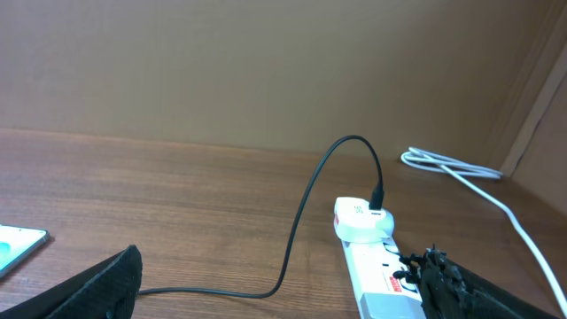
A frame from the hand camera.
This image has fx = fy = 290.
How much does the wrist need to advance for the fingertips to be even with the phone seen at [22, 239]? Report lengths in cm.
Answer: The phone seen at [22, 239]: 17.8 cm.
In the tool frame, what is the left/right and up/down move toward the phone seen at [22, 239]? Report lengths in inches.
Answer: You'd move 11.4 in to the left and 5.6 in down.
